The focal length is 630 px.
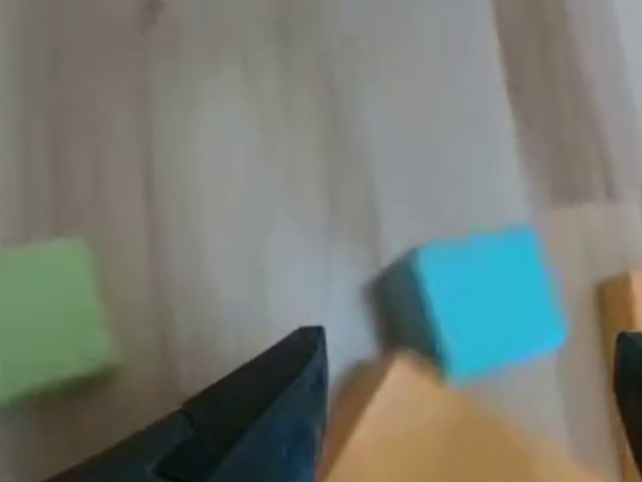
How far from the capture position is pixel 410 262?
0.14m

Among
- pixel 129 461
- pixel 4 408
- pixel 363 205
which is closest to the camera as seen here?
pixel 129 461

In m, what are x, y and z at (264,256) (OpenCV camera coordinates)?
(-0.013, 0.004, 0.161)

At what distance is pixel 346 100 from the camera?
0.17m

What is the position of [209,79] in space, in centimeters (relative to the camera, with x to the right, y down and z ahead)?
(-2.8, -4.2, 17.0)

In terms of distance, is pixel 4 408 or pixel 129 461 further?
pixel 4 408

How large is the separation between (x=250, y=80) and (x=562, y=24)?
99mm

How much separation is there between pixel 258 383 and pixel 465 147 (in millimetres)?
113

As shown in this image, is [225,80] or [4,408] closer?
[4,408]

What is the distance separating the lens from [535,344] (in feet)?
0.45

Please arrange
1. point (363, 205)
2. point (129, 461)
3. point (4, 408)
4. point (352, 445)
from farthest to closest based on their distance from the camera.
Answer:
point (363, 205) → point (4, 408) → point (352, 445) → point (129, 461)

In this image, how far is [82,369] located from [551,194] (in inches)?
5.00

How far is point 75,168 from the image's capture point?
6.29 inches

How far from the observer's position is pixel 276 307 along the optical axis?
15.8 centimetres

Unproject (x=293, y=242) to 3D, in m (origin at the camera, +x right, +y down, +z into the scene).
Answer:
(-0.006, 0.001, 0.163)

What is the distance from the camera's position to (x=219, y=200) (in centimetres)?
16.3

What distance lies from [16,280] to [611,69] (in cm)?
17.2

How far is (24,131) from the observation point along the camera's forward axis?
160mm

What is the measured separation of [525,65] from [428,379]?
0.349 ft

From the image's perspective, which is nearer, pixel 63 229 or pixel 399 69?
pixel 63 229

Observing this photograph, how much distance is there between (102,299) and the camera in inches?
6.05

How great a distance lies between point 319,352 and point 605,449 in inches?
4.13

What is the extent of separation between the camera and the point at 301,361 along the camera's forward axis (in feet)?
0.30
